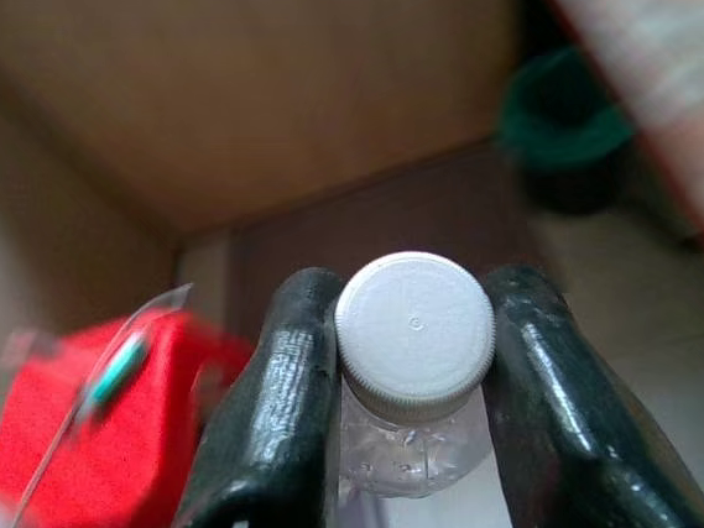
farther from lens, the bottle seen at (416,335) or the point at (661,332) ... The point at (661,332).
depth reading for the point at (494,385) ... 3in.
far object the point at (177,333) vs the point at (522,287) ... The point at (177,333).
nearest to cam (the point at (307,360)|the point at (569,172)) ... The point at (307,360).
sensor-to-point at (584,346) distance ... 3in.
